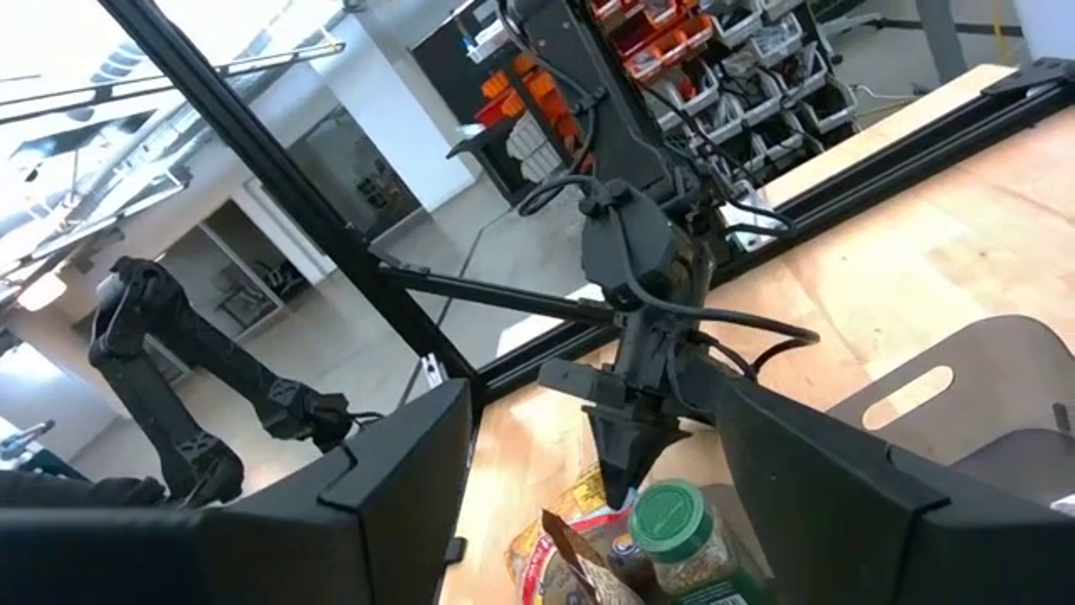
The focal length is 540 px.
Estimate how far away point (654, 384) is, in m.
0.358
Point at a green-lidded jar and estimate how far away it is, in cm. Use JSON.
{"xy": [677, 531], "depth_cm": 27.5}
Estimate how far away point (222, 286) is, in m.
5.244
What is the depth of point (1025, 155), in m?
0.501
